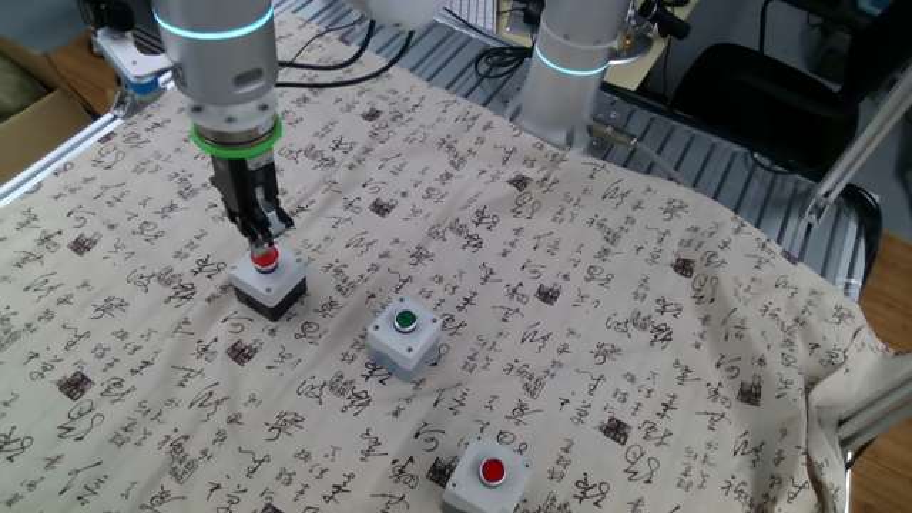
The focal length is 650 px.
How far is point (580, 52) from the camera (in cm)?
98.7
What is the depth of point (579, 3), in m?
0.93
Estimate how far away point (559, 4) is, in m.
0.96
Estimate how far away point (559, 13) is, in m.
0.96
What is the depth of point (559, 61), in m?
1.01
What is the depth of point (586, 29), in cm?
95.7
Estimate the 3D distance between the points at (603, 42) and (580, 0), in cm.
7.9
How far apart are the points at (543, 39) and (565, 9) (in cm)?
7.1
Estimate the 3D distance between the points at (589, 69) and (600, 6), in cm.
10.9
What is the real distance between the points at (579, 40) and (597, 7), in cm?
5.7
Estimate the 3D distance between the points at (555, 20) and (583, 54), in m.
0.07
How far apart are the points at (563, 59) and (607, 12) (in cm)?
9.8
